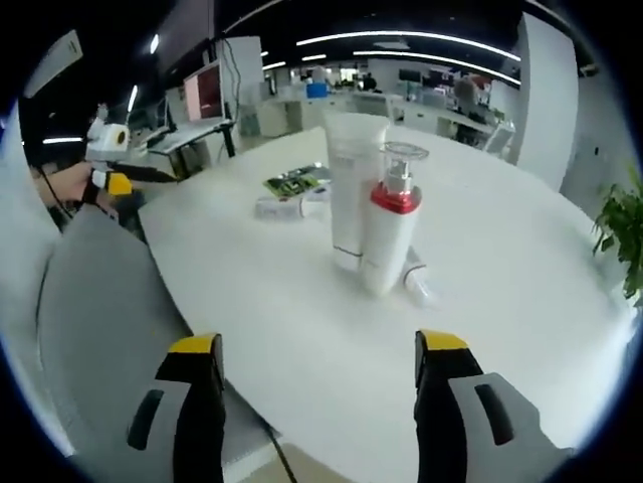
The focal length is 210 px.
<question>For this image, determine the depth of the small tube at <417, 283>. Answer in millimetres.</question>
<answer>I'd estimate 226 millimetres.</answer>
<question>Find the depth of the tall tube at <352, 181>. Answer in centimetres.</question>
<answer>Around 18.9 centimetres.</answer>
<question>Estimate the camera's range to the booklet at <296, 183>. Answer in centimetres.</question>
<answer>Close to 45.6 centimetres.</answer>
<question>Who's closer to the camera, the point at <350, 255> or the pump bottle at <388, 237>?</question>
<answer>Should be the pump bottle at <388, 237>.</answer>
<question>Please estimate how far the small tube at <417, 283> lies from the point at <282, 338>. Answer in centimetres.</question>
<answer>Just about 16.3 centimetres.</answer>
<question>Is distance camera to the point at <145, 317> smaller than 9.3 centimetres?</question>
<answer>No.</answer>
